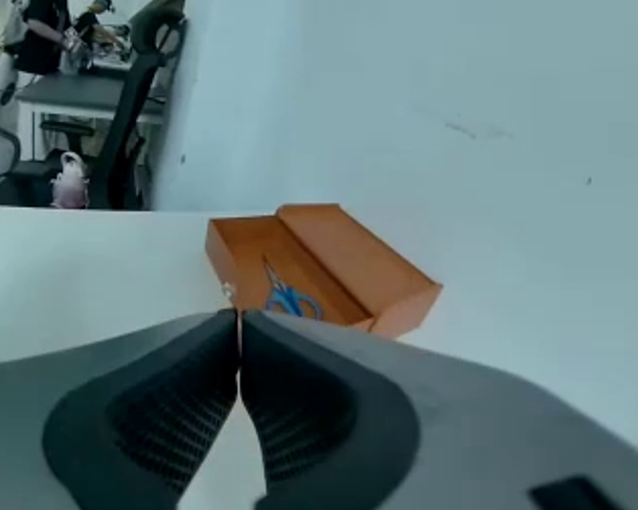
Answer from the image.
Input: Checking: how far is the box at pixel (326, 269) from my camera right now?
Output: Close to 46.2 centimeters.
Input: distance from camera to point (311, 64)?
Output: 63.8 centimeters from the camera.
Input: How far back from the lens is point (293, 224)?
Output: It's roughly 52.0 centimeters from the lens.
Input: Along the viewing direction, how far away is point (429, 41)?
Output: Somewhere near 42.2 centimeters.
